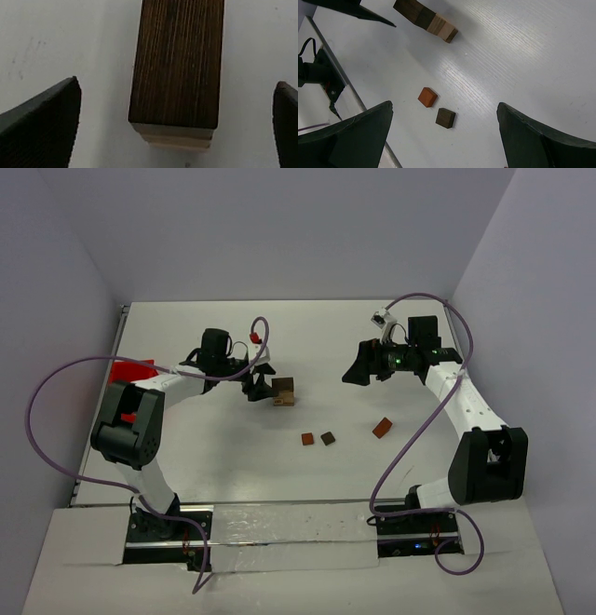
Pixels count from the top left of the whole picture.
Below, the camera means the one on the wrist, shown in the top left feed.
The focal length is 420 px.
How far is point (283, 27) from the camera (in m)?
0.262
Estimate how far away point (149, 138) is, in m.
0.185
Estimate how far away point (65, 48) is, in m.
0.252
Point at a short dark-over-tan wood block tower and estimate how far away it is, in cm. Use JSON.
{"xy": [179, 43], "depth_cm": 14.6}
